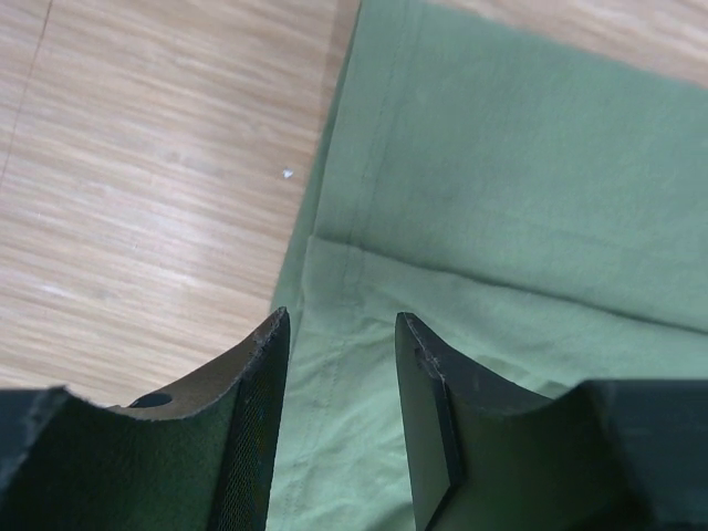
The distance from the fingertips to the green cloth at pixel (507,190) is 9.1 cm.
